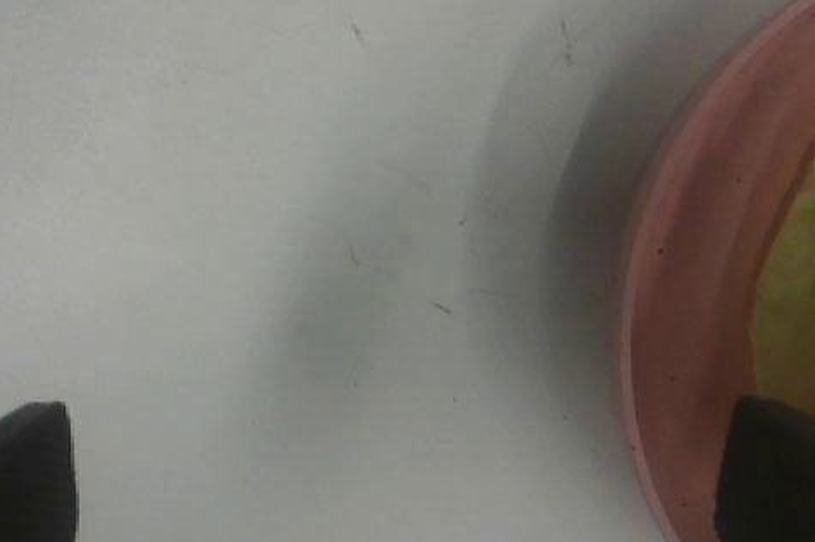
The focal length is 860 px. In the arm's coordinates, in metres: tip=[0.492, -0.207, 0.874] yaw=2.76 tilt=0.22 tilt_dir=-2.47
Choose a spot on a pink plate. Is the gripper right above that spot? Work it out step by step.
Pink plate: at (729, 166)
Where the gripper would land: (339, 274)
Error right in the picture ≈ 0.112 m
Error up in the picture ≈ 0.031 m
Picture right, in the arm's axes = (cos(yaw), sin(yaw)) = (cos(2.76), sin(2.76)) = (-0.928, 0.372)
Picture up, in the arm's axes = (-sin(yaw), cos(yaw)) = (-0.372, -0.928)
Move = error right * picture right + error up * picture up = 0.112 * (-0.928, 0.372) + 0.031 * (-0.372, -0.928) = (-0.115, 0.013) m
Target = tip + move = (0.492, -0.207) + (-0.115, 0.013) = (0.377, -0.194) m
Length of the move = sqrt((-0.115)^2 + 0.013^2) = 0.116 m
Lined up (within 0.02 m)? 0.116 >= 0.02, so no
